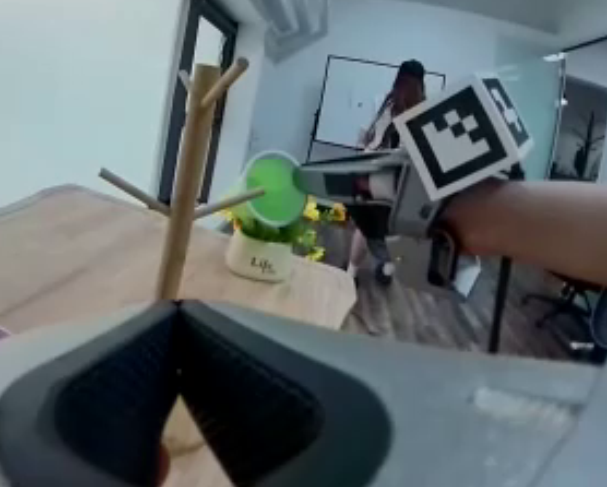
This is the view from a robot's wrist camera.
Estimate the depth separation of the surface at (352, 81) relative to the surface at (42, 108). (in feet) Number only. 7.6
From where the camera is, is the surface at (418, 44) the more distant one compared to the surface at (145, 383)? Yes
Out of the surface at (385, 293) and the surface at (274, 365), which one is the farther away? surface at (385, 293)
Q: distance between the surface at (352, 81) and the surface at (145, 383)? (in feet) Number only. 11.6
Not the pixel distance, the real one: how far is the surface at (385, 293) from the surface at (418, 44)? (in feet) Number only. 7.9
